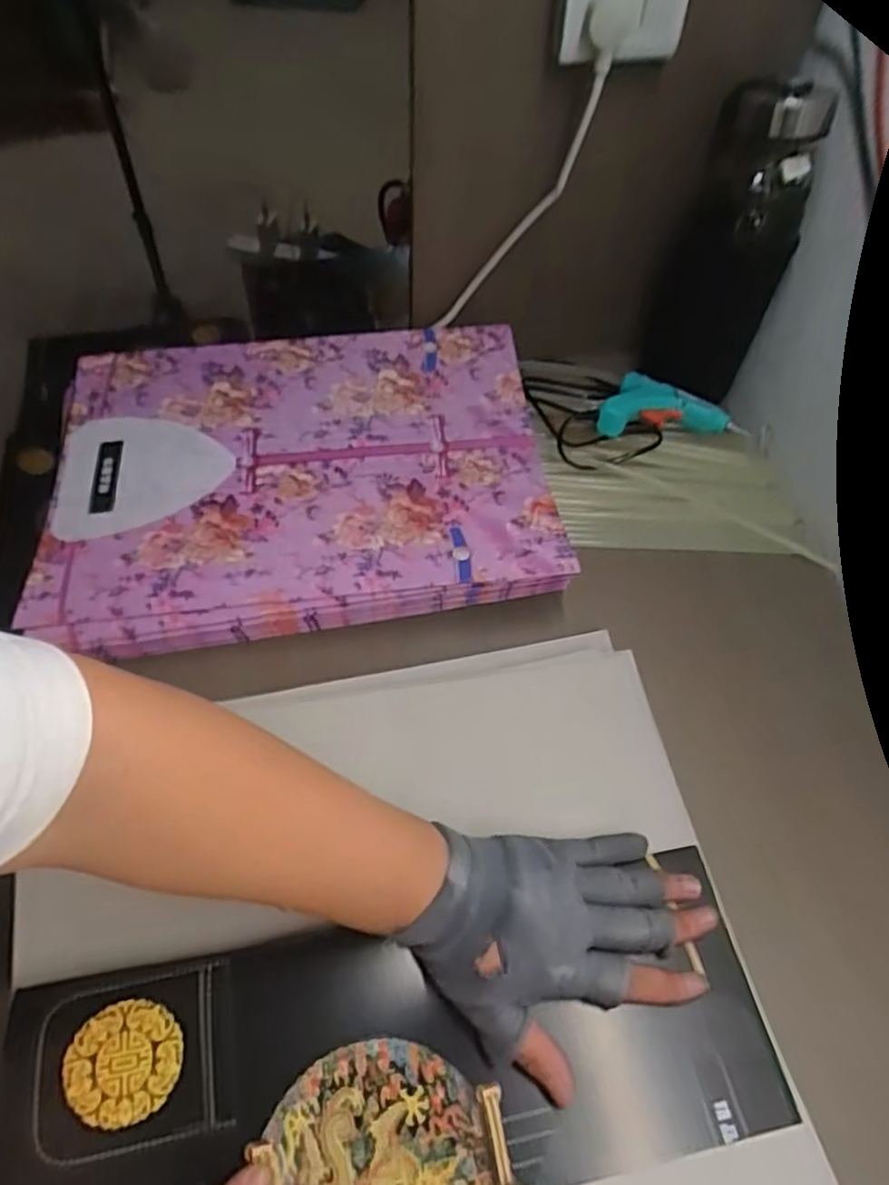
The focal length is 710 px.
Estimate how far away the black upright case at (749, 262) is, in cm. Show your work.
Edges: (796, 80), (685, 391)
Real size ≈ 27.4 cm
Size in the image = √((796 − 685)² + (391 − 80)²) = 330 px
Distance from the camera = focal length × real size ÷ size in the image = 710 × 27.4 ÷ 330 = 59.0 cm
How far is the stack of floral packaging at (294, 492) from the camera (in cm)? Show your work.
Edges: (14, 626), (571, 545)
Real size ≈ 46.5 cm
Size in the image = √((571 − 14)² + (626 − 545)²) = 563 px
Distance from the camera = focal length × real size ÷ size in the image = 710 × 46.5 ÷ 563 = 58.6 cm
